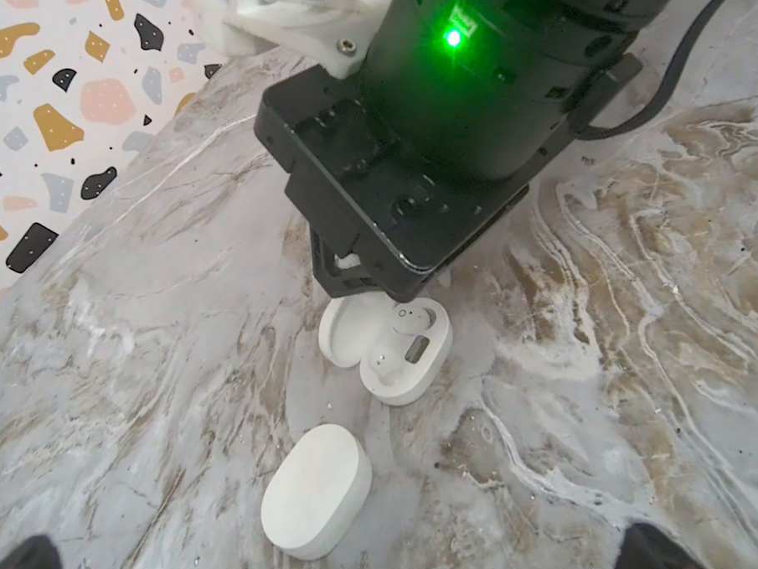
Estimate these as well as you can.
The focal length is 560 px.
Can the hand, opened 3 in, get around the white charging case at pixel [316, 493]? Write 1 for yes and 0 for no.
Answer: 1
